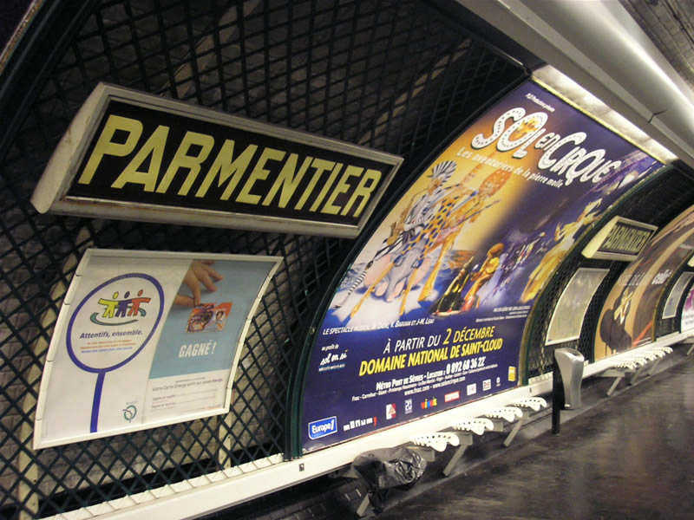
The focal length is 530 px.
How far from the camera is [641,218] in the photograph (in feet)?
20.3

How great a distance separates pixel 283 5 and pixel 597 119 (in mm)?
2527

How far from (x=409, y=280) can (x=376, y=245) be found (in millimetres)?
600

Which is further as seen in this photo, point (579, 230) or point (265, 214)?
point (579, 230)

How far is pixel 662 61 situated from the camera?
268 centimetres

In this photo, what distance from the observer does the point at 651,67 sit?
249 centimetres

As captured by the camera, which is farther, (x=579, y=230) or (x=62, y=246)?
(x=579, y=230)

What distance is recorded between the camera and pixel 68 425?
7.00 feet

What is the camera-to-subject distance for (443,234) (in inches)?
146

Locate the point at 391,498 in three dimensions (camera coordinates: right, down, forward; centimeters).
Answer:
(31, 166, 365)

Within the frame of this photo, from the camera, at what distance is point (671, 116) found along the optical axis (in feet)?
10.3

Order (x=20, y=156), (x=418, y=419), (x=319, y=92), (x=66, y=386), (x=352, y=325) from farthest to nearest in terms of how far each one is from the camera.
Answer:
1. (x=418, y=419)
2. (x=352, y=325)
3. (x=319, y=92)
4. (x=66, y=386)
5. (x=20, y=156)

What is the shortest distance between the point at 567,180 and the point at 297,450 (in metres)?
2.97

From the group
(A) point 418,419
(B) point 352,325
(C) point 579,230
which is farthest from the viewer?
(C) point 579,230

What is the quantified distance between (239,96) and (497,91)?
4.44 feet

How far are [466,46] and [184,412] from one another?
225cm

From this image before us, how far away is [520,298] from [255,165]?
3741mm

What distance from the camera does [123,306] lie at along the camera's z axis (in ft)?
7.27

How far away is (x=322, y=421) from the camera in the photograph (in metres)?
3.26

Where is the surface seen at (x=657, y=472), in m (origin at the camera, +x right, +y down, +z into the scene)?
(2.52, 1.73, 4.26)

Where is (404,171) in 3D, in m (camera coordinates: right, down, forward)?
(0.32, -0.50, 2.95)

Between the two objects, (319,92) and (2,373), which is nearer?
(2,373)

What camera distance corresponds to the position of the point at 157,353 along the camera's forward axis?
7.84 feet
